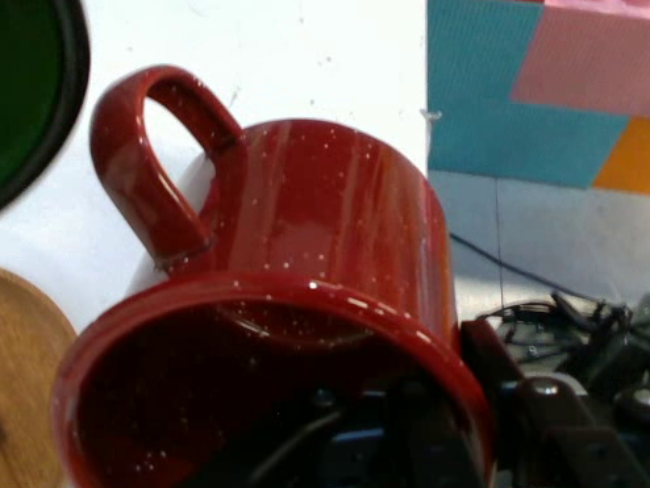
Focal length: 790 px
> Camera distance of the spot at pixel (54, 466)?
0.329 m
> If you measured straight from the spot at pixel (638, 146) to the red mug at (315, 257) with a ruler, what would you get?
1.003 m
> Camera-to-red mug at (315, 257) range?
0.140 m
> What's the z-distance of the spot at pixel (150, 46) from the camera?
0.458 m
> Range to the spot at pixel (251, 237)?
0.145 m
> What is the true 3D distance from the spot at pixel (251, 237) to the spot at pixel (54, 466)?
0.228 m
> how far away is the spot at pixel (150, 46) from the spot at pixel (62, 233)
0.131 m
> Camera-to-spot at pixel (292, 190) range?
0.161 m
